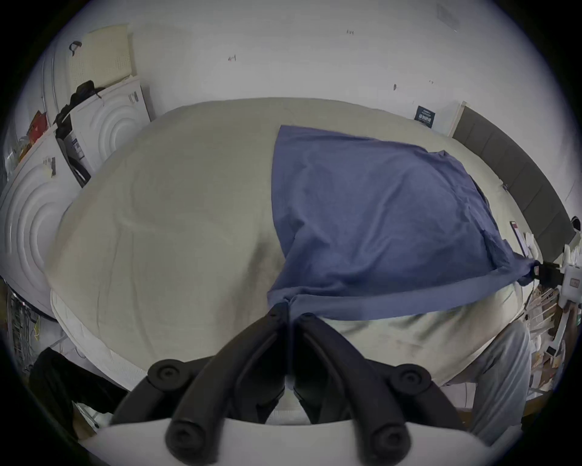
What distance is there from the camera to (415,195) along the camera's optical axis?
26.8 centimetres

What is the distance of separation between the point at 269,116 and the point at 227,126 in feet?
0.47

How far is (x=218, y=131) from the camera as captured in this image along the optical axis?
0.41 meters

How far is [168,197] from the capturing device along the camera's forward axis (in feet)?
0.83

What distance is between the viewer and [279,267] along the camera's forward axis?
191mm

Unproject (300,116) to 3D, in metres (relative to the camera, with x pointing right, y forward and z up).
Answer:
(0.030, 0.495, 0.399)

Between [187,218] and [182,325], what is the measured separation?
0.15 m

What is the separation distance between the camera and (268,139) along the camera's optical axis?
1.194 feet

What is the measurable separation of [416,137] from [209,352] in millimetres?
889

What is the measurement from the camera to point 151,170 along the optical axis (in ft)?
1.01

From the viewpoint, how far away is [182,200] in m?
0.25

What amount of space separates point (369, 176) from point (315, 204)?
0.14 m

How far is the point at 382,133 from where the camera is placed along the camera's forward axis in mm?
462

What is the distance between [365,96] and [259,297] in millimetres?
1182

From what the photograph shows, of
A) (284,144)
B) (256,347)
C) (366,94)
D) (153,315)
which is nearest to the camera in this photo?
(256,347)

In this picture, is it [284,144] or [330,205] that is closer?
[330,205]

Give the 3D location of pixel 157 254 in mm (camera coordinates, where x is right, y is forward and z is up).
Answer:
(-186, 191, -29)

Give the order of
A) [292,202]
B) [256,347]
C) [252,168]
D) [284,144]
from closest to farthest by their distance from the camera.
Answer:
1. [256,347]
2. [292,202]
3. [252,168]
4. [284,144]

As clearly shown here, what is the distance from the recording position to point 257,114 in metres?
0.51

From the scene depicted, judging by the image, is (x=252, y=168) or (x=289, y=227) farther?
(x=252, y=168)

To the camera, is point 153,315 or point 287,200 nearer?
point 153,315

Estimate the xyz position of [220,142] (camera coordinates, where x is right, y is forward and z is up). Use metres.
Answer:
(-0.175, 0.361, 0.224)

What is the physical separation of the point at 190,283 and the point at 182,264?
0.03m
